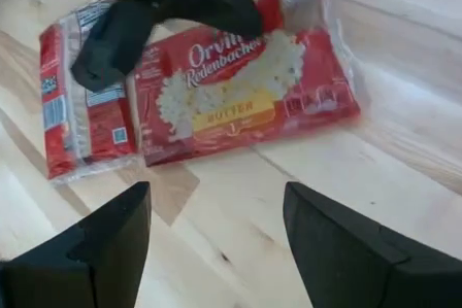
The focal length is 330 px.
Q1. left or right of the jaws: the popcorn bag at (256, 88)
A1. right

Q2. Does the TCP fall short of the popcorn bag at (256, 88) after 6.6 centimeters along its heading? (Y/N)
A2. Y

